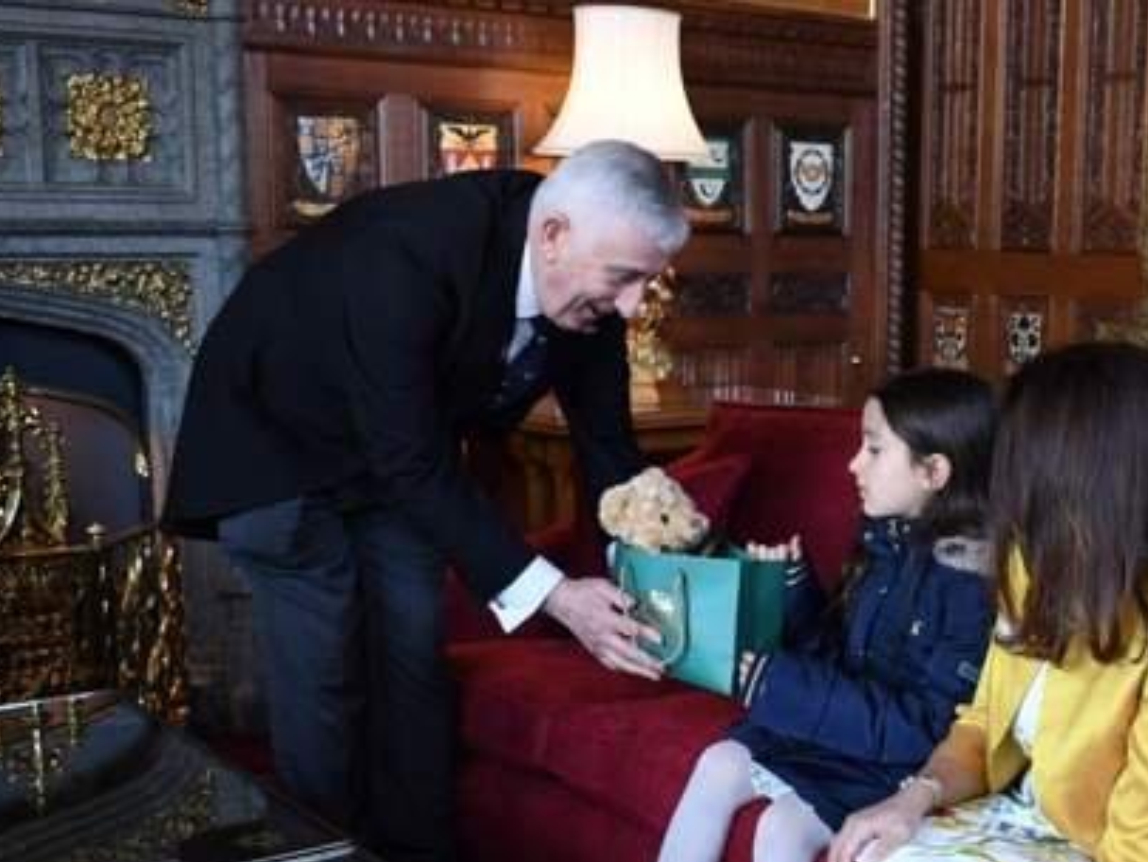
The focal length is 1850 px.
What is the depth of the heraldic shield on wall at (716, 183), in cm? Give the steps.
Edges: (713, 127), (712, 228)
Physical size ≈ 27.7 cm
Size in pixels = √((713 − 712)² + (228 − 127)²) = 101 px
Depth = focal length × physical size ÷ size in pixels = 1850 × 27.7 ÷ 101 = 507.4 cm
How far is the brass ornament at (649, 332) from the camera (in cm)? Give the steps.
Edges: (657, 277), (651, 407)
Physical size ≈ 32.4 cm
Size in pixels = √((657 − 651)² + (407 − 277)²) = 130 px
Depth = focal length × physical size ÷ size in pixels = 1850 × 32.4 ÷ 130 = 461.1 cm
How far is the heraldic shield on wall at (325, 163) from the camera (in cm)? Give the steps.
Edges: (304, 105), (304, 220)
Physical size ≈ 26.5 cm
Size in pixels = 220 − 105 = 115 px
Depth = focal length × physical size ÷ size in pixels = 1850 × 26.5 ÷ 115 = 426.3 cm
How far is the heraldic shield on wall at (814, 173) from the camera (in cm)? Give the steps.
Edges: (822, 127), (822, 233)
Physical size ≈ 30.2 cm
Size in pixels = 233 − 127 = 106 px
Depth = focal length × physical size ÷ size in pixels = 1850 × 30.2 ÷ 106 = 527.1 cm
